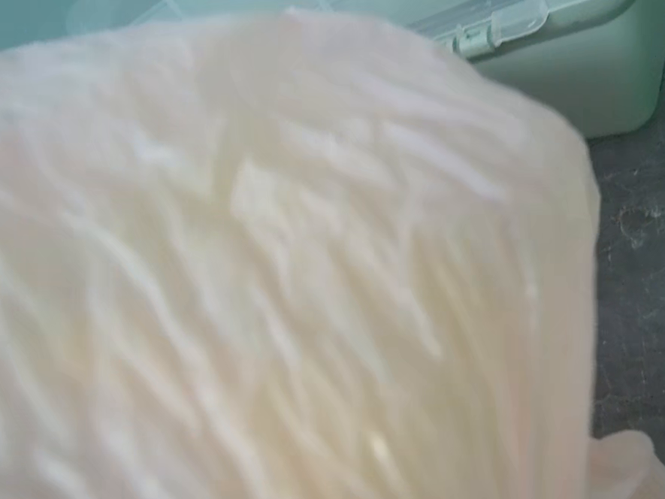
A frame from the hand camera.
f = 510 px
Input: Give me the direct distance from the spot at pixel (524, 52) to the spot at pixel (651, 397). [inches] A rough figure will do.
Output: 7 inches
Input: What's the 3D distance the spot at pixel (591, 31) to the spot at pixel (500, 25), in inches? A rough figure will do.
Output: 2 inches
Input: Relative to the camera, is the spot at pixel (618, 135) farther off than the spot at pixel (524, 52)?
Output: yep
